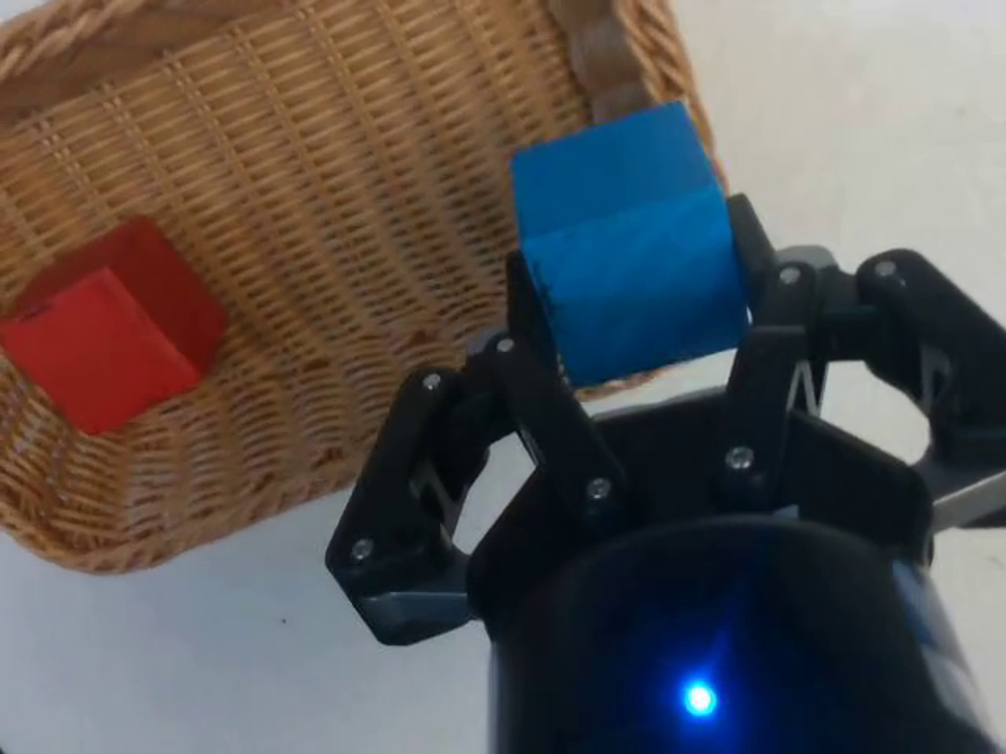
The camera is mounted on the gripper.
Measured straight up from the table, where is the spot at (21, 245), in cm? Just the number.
1.5
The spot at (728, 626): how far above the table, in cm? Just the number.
28.0
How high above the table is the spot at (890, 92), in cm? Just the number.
0.0
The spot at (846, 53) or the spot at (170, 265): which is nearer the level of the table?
spot at (846, 53)
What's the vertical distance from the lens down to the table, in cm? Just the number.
35.7
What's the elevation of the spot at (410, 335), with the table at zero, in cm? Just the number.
1.5
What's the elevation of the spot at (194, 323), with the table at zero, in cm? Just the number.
4.6
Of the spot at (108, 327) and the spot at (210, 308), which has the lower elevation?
spot at (210, 308)
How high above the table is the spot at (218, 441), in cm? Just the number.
2.8
